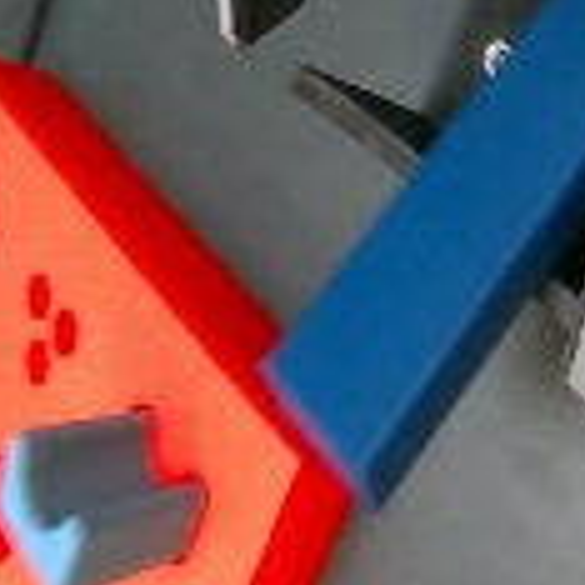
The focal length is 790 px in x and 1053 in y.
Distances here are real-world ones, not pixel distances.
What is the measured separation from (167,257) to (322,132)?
0.071m

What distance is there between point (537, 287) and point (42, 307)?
8.75 inches

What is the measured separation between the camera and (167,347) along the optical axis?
28.2 cm

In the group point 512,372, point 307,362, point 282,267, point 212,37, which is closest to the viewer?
point 307,362

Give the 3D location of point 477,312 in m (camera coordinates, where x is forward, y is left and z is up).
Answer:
(0.170, -0.041, -0.003)

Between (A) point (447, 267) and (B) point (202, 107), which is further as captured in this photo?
(B) point (202, 107)

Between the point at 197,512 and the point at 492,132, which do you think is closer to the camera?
the point at 492,132

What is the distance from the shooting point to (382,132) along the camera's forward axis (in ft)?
0.706

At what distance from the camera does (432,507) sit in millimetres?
273

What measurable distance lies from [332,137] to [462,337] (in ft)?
0.468

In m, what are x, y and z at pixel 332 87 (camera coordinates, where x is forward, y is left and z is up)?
(0.217, -0.011, 0.042)

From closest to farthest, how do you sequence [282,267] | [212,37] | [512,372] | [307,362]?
[307,362] → [512,372] → [282,267] → [212,37]

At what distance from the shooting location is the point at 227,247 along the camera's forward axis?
33.2 cm

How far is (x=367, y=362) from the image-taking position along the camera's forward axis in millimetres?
171

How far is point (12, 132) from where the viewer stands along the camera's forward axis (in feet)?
1.110

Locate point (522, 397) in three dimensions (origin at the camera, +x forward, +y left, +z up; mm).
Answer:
(254, -76, -26)

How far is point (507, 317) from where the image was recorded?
179 millimetres

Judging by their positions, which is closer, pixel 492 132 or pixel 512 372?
pixel 492 132

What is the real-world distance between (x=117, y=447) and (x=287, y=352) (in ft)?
0.396

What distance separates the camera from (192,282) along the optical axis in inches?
12.03

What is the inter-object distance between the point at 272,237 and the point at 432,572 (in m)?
0.116

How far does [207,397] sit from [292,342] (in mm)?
100

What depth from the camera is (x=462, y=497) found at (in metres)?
0.266
